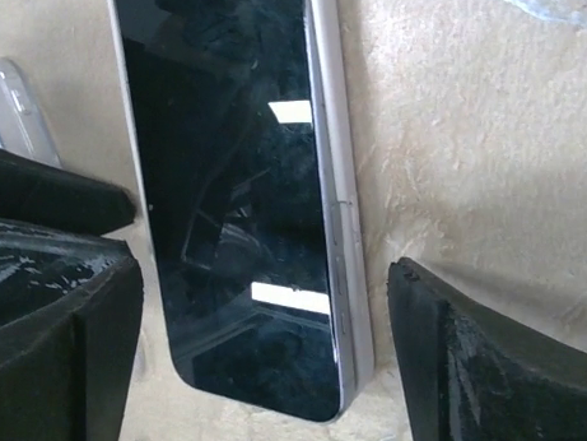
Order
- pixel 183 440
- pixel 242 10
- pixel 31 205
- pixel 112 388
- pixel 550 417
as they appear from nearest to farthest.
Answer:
pixel 550 417, pixel 112 388, pixel 242 10, pixel 31 205, pixel 183 440

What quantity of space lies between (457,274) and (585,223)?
0.035 m

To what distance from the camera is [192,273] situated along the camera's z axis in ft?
0.604

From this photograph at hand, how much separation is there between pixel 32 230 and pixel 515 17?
0.140m

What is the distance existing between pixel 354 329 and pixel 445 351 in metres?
0.062

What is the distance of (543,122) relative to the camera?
131 millimetres

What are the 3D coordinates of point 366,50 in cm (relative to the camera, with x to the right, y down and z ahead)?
(1.9, -4.5, 14.7)

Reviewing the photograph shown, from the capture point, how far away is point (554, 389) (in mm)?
66

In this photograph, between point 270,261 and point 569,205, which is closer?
point 569,205

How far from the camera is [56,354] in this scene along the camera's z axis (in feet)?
0.292

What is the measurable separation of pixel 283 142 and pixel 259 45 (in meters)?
0.027

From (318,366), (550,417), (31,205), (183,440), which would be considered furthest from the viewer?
(183,440)

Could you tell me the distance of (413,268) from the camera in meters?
0.135

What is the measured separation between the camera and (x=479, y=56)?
0.134 metres

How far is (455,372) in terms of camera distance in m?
0.100

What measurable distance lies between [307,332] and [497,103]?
82 mm

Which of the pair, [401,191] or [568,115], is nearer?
[568,115]

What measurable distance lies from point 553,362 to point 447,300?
31 mm

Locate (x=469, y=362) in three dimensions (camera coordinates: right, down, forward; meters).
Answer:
(0.029, 0.024, 0.093)

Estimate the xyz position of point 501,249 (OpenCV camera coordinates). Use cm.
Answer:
(5.4, 0.7, 14.6)

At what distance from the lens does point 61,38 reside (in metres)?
0.204

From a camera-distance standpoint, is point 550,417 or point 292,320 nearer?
point 550,417

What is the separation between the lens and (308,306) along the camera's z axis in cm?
16.4
